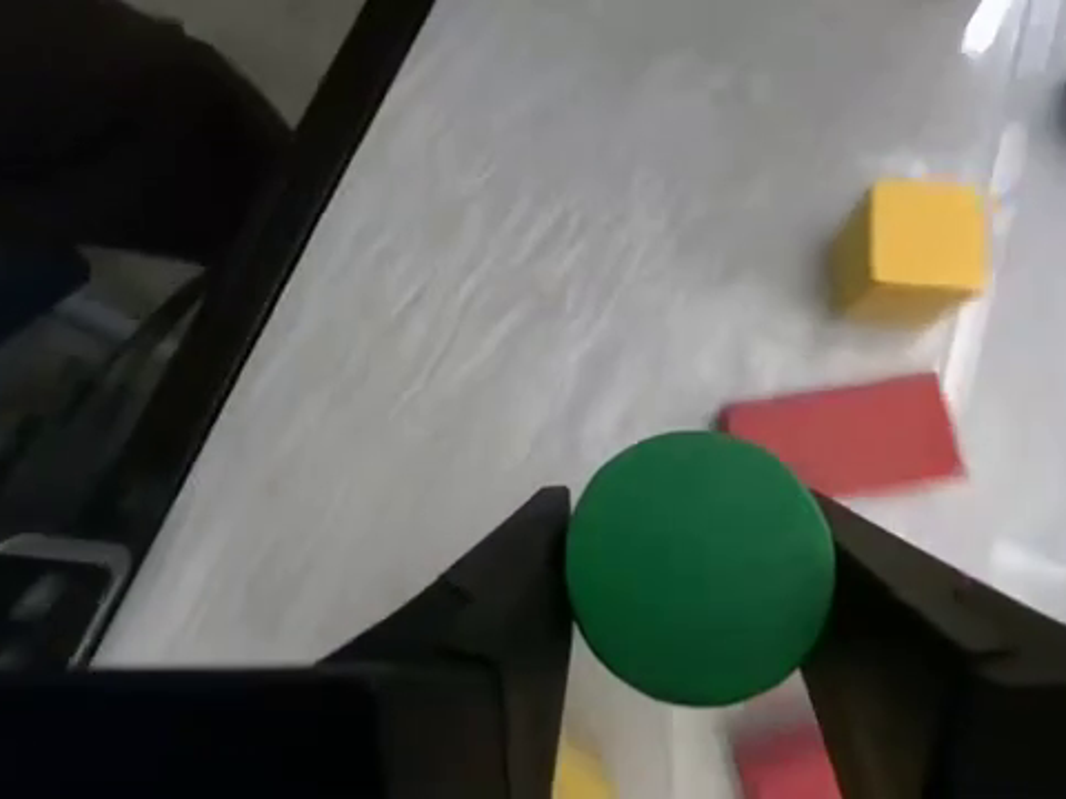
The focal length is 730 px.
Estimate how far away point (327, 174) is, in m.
0.225
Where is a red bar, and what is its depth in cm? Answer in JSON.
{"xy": [845, 433], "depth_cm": 19.3}
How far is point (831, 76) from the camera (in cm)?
23.7
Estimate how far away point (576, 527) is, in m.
0.080
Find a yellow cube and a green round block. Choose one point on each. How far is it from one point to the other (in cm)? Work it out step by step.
Yellow cube: at (913, 240), depth ~ 18.9 cm
Green round block: at (696, 564), depth ~ 7.6 cm
Gap across the image ~ 9.3 cm
Depth gap = 18.9 - 7.6 = 11.3 cm
Distance = sqrt(gap across the image**2 + depth gap**2) = sqrt(9.3**2 + 11.3**2) = 14.6 cm
